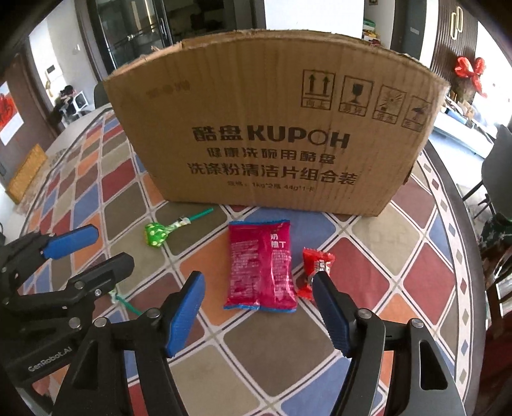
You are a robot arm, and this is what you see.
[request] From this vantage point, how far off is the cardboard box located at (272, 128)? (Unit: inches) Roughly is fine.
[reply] That's 4 in.
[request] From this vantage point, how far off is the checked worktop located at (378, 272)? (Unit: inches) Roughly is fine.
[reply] That's 6 in.
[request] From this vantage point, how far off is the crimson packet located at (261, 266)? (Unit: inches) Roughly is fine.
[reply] That's 6 in.
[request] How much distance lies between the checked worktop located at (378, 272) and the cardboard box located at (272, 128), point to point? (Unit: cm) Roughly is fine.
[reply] Around 15 cm, point to point.
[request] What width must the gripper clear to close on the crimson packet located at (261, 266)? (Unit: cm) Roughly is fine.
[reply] It measures about 5 cm.
